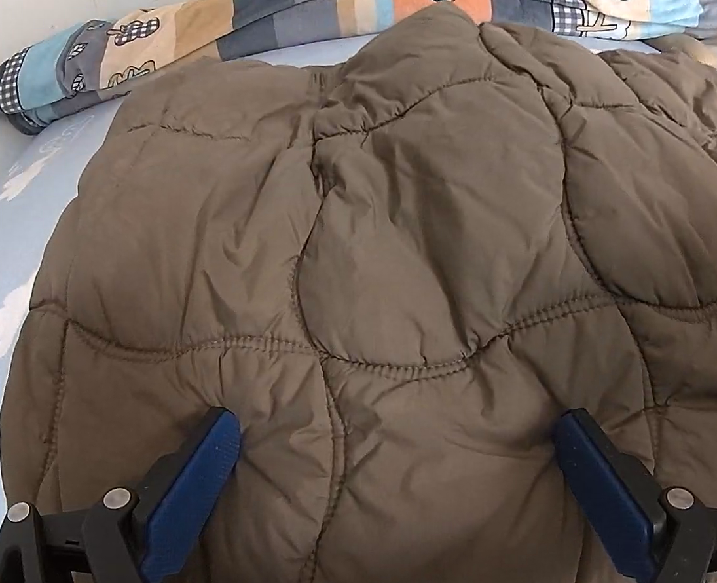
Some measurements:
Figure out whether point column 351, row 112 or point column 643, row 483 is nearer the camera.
point column 643, row 483
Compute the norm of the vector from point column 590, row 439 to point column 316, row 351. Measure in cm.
7.1 cm
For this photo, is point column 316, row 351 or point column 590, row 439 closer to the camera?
point column 590, row 439
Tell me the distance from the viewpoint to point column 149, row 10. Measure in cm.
59.0 cm
